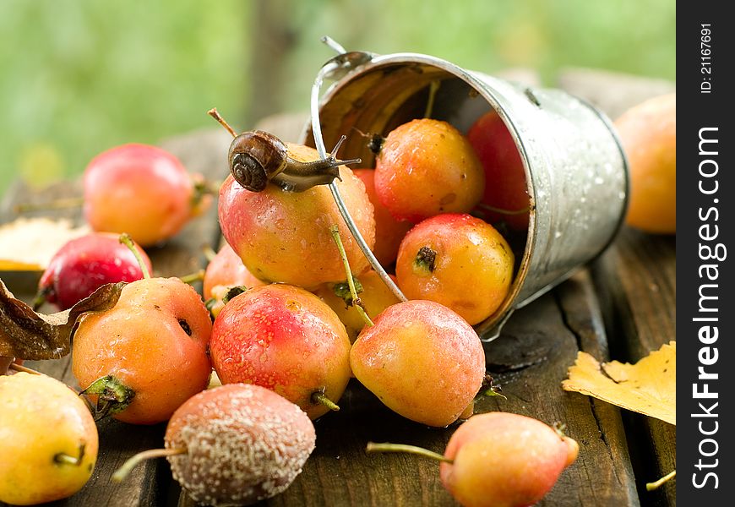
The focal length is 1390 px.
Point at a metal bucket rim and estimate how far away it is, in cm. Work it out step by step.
Location: (514, 136)
Edge pixels: (408, 52), (527, 275)
Span in the image = √((527 − 408)² + (275 − 52)²) = 253 px
True span ≈ 6.0 cm
Depth = focal length × true span / span in the image = 1390 × 6.0 / 253 = 33.0 cm
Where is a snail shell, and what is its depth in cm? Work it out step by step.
Location: (257, 159)
Edge pixels: (238, 182), (274, 136)
Span in the image = √((274 − 238)² + (182 − 136)²) = 58 px
True span ≈ 1.3 cm
Depth = focal length × true span / span in the image = 1390 × 1.3 / 58 = 31.2 cm
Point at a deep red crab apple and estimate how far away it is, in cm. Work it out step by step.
Location: (500, 172)
Edge pixels: (486, 113), (515, 230)
Span in the image = √((515 − 486)² + (230 − 113)²) = 121 px
True span ≈ 3.1 cm
Depth = focal length × true span / span in the image = 1390 × 3.1 / 121 = 35.6 cm
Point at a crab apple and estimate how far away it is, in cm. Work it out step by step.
Location: (296, 228)
Edge pixels: (220, 223), (374, 231)
Span in the image = √((374 − 220)² + (231 − 223)²) = 154 px
True span ≈ 3.5 cm
Depth = focal length × true span / span in the image = 1390 × 3.5 / 154 = 31.6 cm
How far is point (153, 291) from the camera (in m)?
0.314
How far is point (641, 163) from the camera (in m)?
0.424
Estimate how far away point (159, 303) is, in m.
0.312
